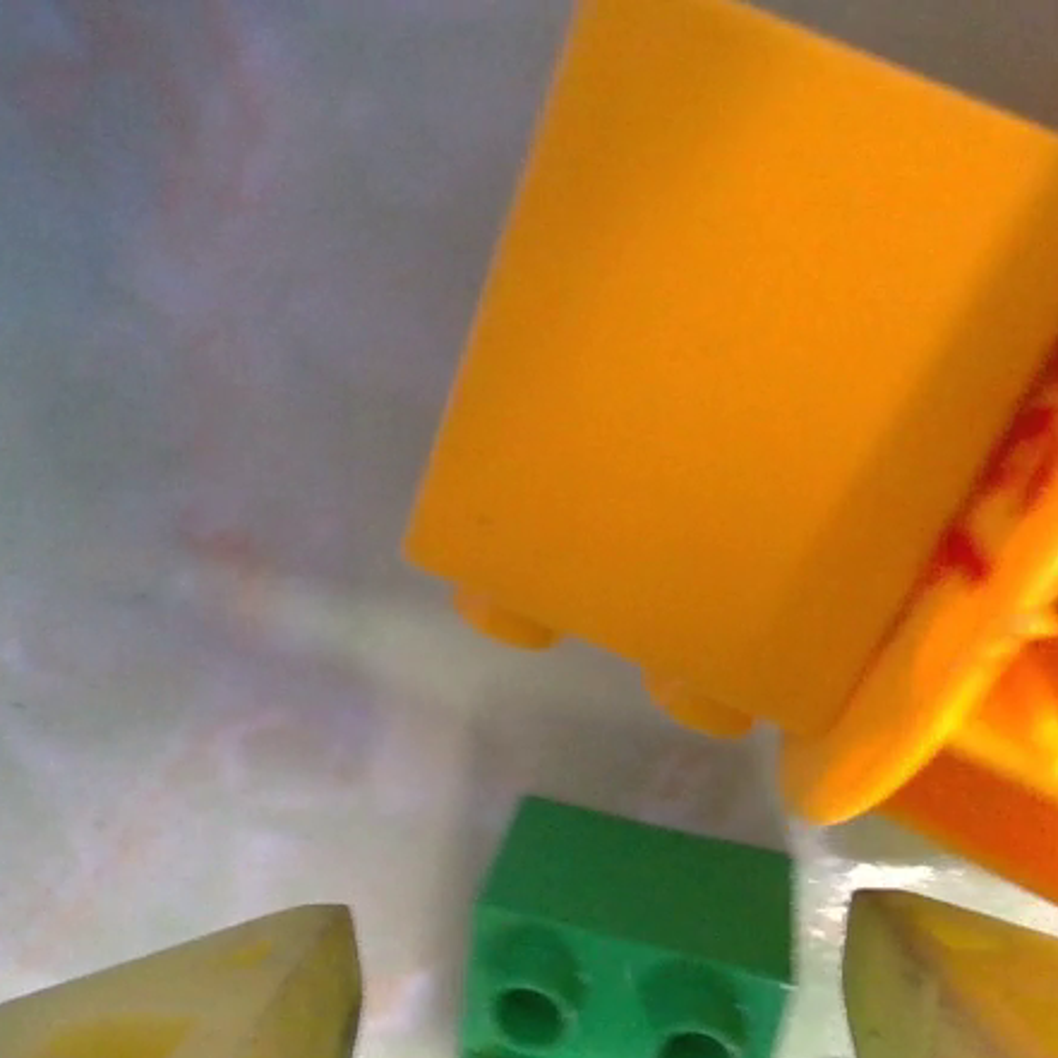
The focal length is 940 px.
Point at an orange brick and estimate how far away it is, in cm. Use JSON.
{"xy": [747, 433], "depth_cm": 5.6}
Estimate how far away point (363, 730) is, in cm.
10.8
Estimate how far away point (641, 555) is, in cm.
6.0
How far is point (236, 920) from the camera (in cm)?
12.4
